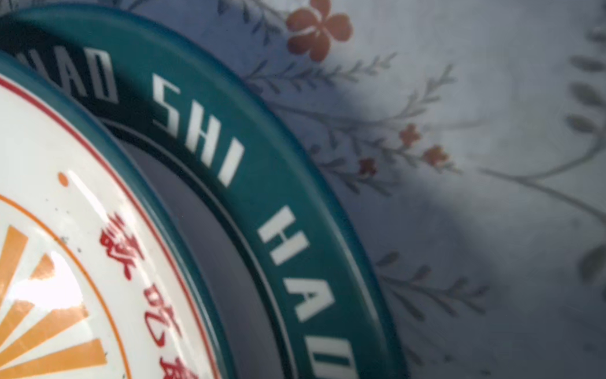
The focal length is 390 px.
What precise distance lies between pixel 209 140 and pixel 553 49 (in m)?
0.066

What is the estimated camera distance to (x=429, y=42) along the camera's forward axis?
0.299ft

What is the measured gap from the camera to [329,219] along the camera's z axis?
0.238ft

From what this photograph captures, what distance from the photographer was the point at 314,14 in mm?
97

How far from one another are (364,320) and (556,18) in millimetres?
62

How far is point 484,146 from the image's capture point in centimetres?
8.8

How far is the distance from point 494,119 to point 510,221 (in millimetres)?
19

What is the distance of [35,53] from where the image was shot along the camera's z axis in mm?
96

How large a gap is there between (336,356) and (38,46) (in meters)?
0.103

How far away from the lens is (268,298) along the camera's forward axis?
0.087 m

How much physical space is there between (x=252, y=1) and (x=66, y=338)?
0.326ft

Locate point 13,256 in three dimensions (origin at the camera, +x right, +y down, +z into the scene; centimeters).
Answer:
(-8.4, 1.8, 9.7)

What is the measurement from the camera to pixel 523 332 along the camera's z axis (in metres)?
0.086

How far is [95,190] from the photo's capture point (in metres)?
0.083

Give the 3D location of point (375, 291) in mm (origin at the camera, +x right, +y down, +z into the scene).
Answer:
(12, 17, 71)

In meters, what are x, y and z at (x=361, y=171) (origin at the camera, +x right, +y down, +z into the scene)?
(0.012, -0.003, 0.094)

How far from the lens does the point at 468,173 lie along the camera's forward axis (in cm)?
8.9

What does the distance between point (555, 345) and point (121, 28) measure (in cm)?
10.7
